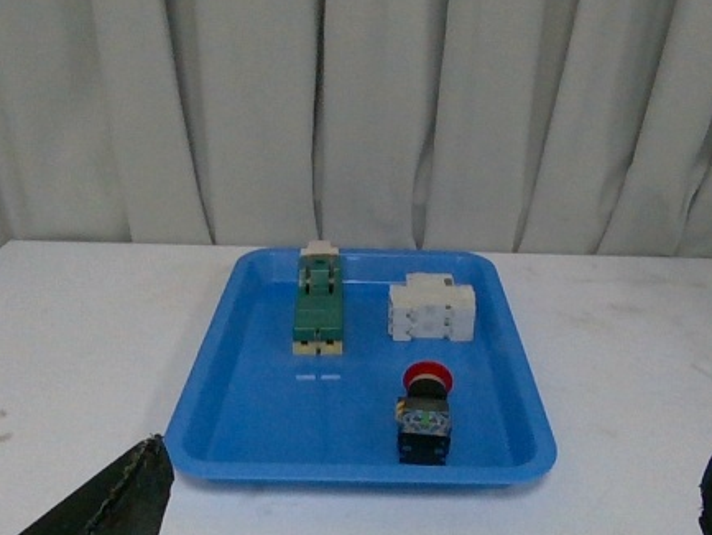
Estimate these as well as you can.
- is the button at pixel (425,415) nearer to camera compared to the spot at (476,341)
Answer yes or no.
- yes
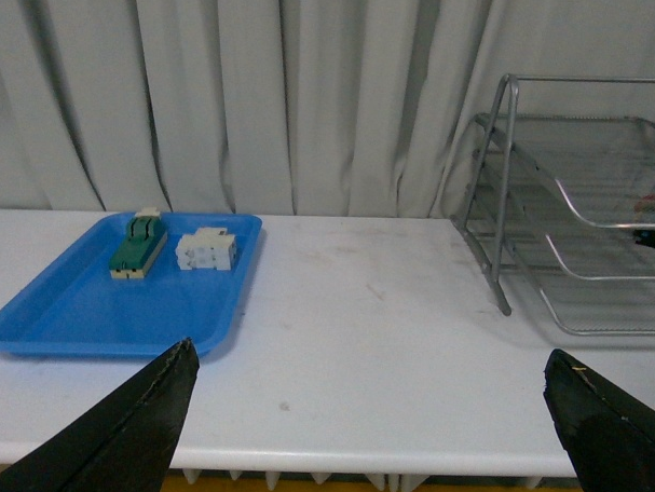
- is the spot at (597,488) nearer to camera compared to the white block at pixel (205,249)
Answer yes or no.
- yes
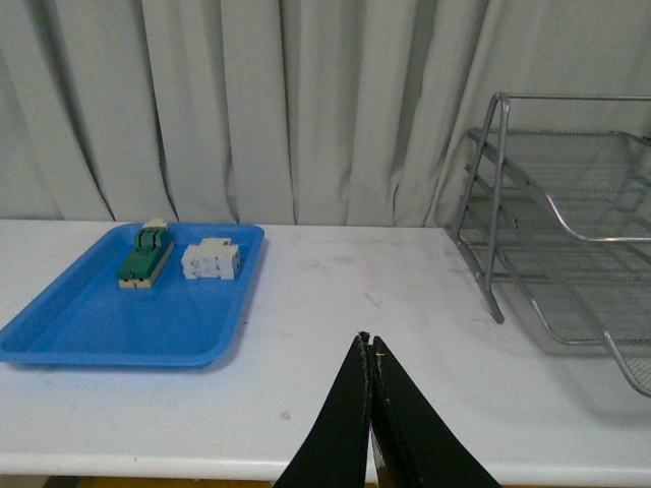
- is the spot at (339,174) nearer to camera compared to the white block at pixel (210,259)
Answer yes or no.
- no
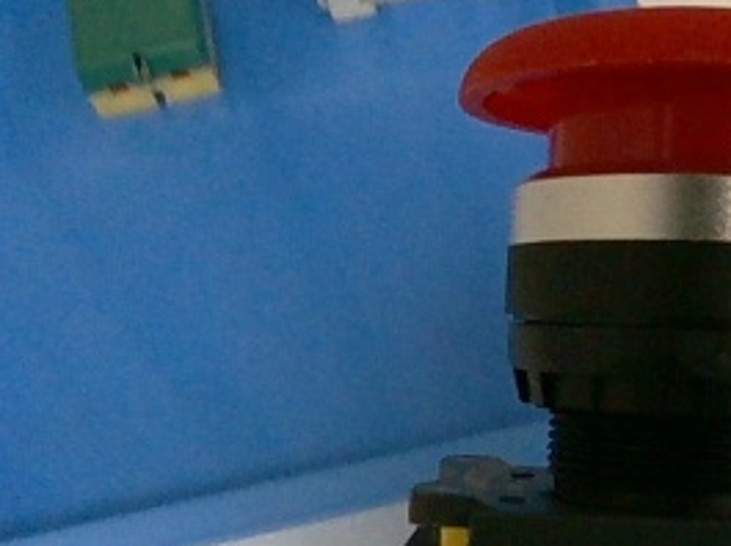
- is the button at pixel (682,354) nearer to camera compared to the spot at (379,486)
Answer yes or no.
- yes
